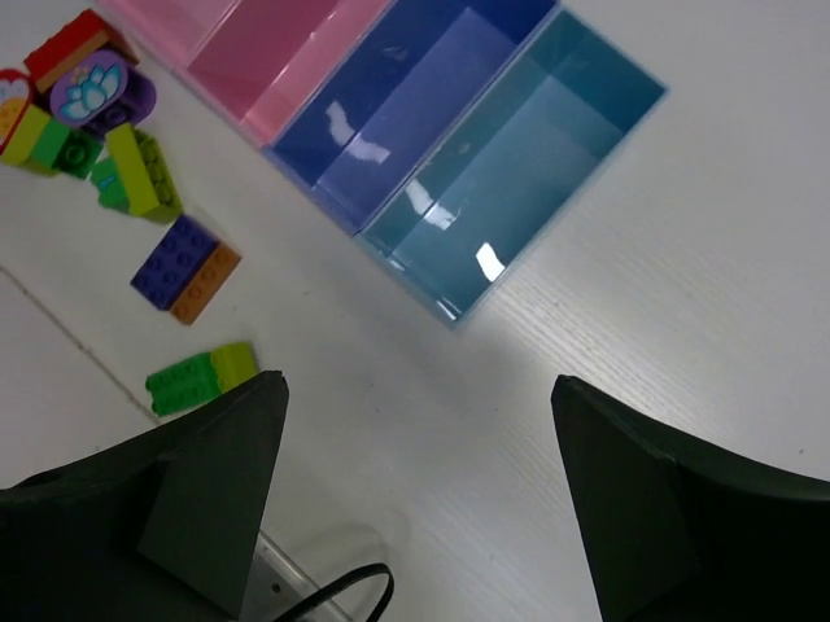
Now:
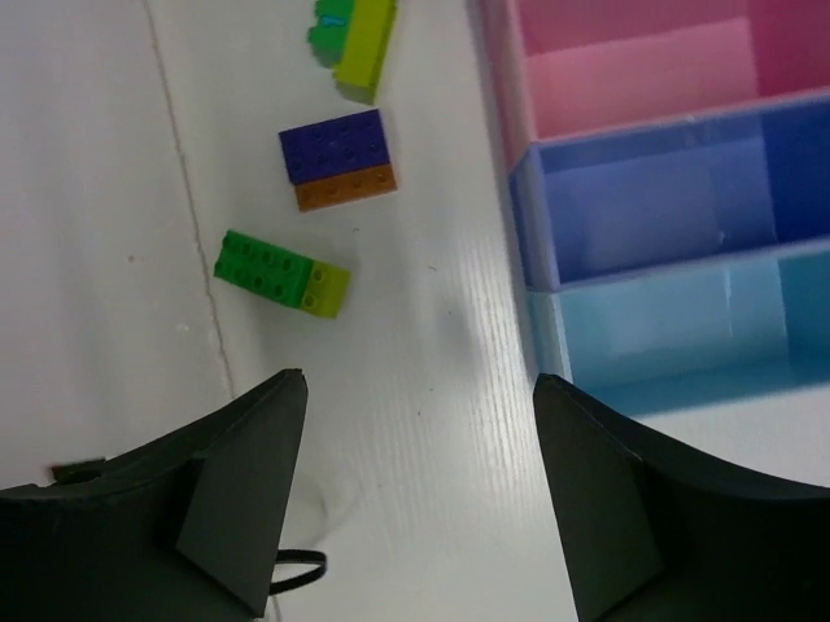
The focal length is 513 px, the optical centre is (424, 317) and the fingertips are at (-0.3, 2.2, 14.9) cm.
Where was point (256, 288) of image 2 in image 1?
[183, 403]
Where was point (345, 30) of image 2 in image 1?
[119, 180]
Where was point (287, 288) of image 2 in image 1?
[199, 386]
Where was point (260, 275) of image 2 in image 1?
[180, 391]
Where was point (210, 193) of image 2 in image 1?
[120, 361]
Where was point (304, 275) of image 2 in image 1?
[206, 367]
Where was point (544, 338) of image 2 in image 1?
[405, 272]
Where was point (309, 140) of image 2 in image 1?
[151, 272]
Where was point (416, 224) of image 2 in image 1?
[273, 270]
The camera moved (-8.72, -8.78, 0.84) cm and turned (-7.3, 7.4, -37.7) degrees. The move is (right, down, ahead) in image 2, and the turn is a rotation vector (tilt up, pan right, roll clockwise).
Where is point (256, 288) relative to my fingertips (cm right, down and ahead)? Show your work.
In image 1: (183, 403)
Lens distortion: small
Corrected for the turn = (183, 403) rotated by (7.3, -7.4, 37.7) degrees = (118, 145)
Shift in y = 145 - 288 = -143 px
Pixels from centre = 145 - 317 = -172 px
Depth = (focal length · move down - pixels from centre · move ahead) / shift = (513 · (-8.78) - (-172) · 0.84) / (-143) = (-4504.14 - (-144.48)) / (-143) = -4359.66 / (-143) = 30.5 cm
Right of the camera = (x - centre x) · depth / focal length = (256 - 424) · 30.5 / 513 = -10.0 cm
Down from the camera = (y - centre y) · depth / focal length = (288 - 317) · 30.5 / 513 = -1.7 cm
Offset = (right, down, depth) - fingertips = (-10.0, -1.7, 30.5) - (-0.3, 2.2, 14.9) = (-9.7, -3.9, 15.6) cm
Between the fingers? no
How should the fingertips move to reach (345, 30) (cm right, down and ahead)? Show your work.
In image 1: (119, 180)
Lens distortion: small
Corrected for the turn = (119, 180) rotated by (7.3, -7.4, 37.7) degrees = (199, -111)
Shift in x = 199 - 345 = -146 px
Pixels from centre = 199 - 424 = -225 px
Depth = (focal length · move right - pixels from centre · move ahead) / shift = (513 · (-8.72) - (-225) · 0.84) / (-146) = (-4473.36 - (-189)) / (-146) = -4284.36 / (-146) = 29.3 cm
Right of the camera ≈ -4.6 cm
Down from the camera ≈ -16.6 cm
Offset = (right, down, depth) - fingertips = (-4.6, -16.6, 29.3) - (-0.3, 2.2, 14.9) = (-4.3, -18.8, 14.4) cm
Between the fingers? no
